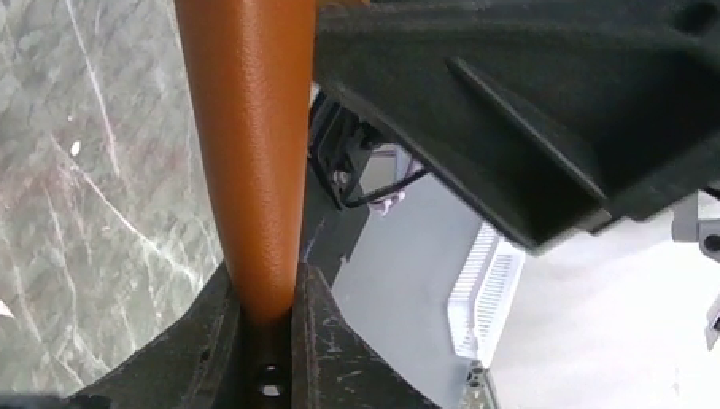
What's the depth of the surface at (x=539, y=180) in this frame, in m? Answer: It's roughly 0.171 metres from the lens.
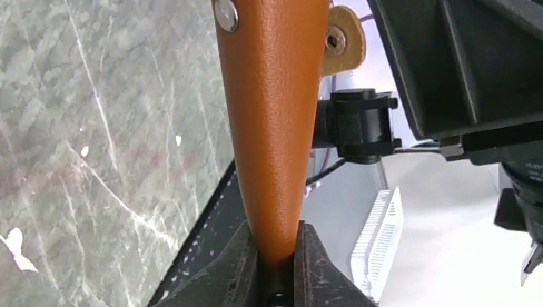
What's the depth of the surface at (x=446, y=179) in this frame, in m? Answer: It's roughly 1.257 metres from the lens.
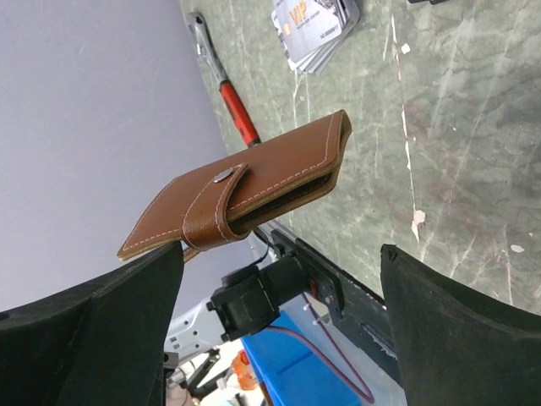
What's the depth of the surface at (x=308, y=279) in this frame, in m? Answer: It's roughly 0.551 metres from the lens.
